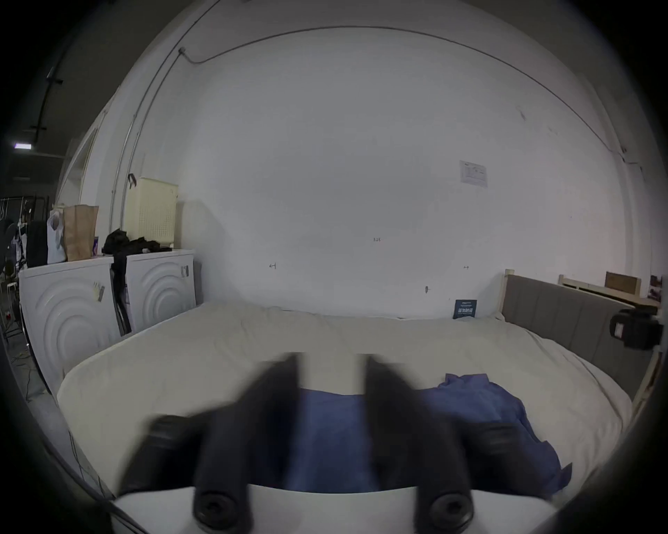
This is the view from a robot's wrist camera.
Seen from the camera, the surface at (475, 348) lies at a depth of 66.6cm.
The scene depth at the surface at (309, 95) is 106.5cm.
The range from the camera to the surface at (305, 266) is 120.2cm.
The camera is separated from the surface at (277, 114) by 111.0cm.
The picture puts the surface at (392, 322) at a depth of 104.0cm.
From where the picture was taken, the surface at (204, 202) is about 124.8cm away.
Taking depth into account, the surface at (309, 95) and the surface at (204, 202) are 112.0cm apart.
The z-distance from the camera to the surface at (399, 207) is 110.3cm.
